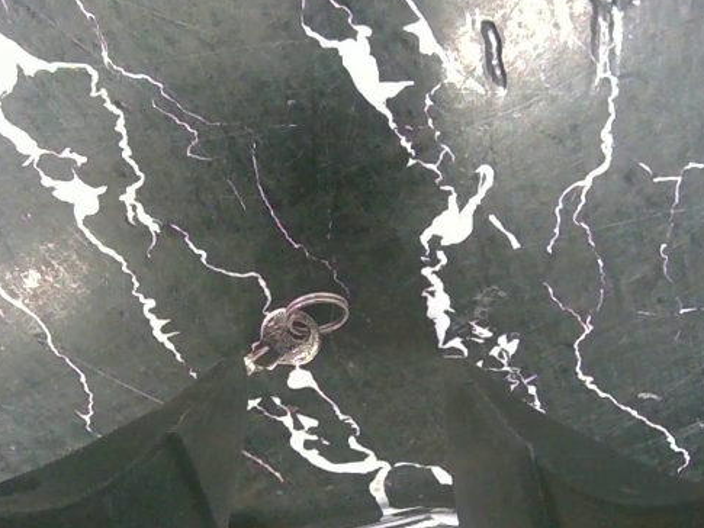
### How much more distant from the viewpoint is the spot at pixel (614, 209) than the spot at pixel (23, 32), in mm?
27

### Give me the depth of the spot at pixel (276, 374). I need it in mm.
162

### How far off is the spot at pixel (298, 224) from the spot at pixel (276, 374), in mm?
44

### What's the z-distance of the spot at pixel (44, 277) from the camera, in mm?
143

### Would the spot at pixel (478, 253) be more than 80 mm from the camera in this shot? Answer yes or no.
Yes

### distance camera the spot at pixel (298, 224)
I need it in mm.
140

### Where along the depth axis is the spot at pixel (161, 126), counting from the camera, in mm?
127

